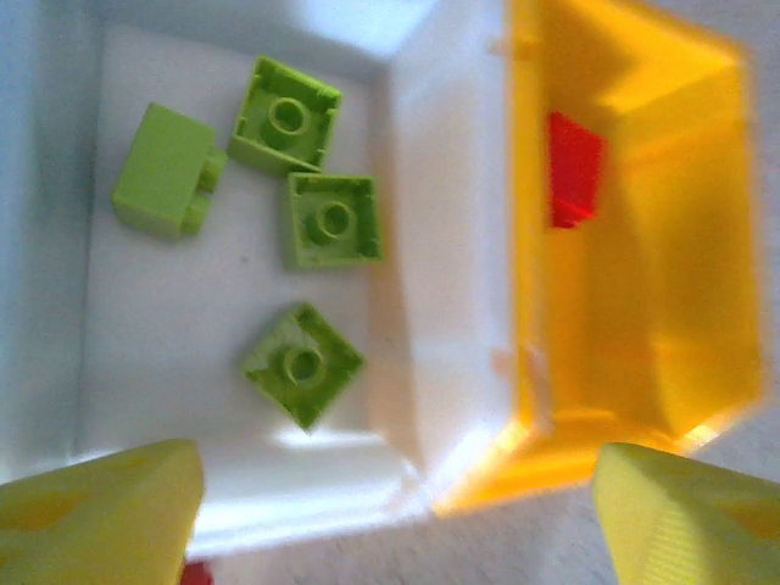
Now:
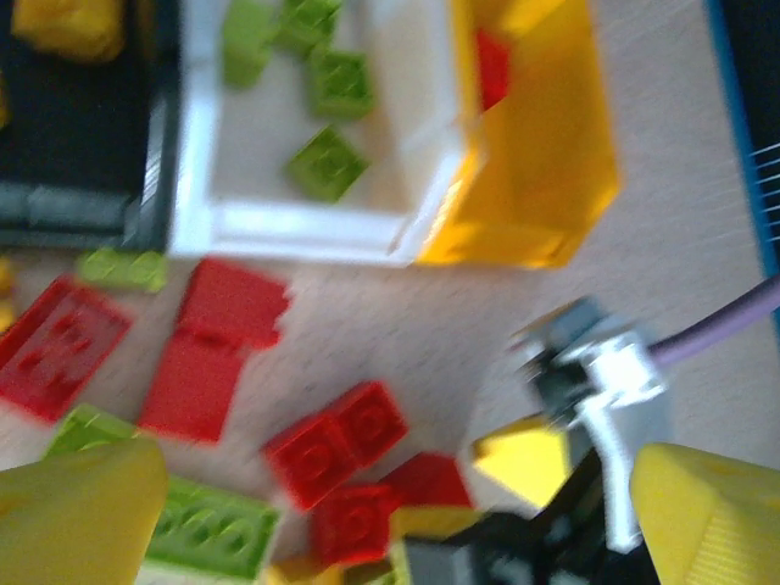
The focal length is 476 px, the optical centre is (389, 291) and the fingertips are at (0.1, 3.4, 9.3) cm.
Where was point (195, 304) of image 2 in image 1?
out of view
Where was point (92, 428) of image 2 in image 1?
out of view
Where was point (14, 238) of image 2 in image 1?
out of view
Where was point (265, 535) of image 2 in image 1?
out of view
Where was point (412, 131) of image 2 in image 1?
[436, 336]
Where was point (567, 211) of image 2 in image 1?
[667, 404]
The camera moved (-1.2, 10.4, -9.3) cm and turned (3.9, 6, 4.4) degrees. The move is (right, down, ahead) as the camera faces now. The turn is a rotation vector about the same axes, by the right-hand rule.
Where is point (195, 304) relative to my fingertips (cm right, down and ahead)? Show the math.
Same point in image 1: out of view, so can't triangulate
Depth by eye ≈ 19.4 cm
Right of the camera = (x - centre x) × depth / focal length = (195 - 389) × 19.4 / 476 = -7.9 cm
Down from the camera = (y - centre y) × depth / focal length = (304 - 291) × 19.4 / 476 = 0.5 cm
From the fingertips = (right, down, depth) - fingertips = (-7.9, 0.5, 19.4) - (0.1, 3.4, 9.3) = (-8.0, -2.9, 10.1) cm
Between the fingers? no
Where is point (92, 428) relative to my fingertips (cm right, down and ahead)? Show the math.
Same point in image 1: out of view, so can't triangulate
Depth by eye ≈ 17.8 cm
Right of the camera ≈ -11.3 cm
Down from the camera ≈ 5.2 cm
From the fingertips = (right, down, depth) - fingertips = (-11.3, 5.2, 17.8) - (0.1, 3.4, 9.3) = (-11.4, 1.8, 8.5) cm
Between the fingers? no
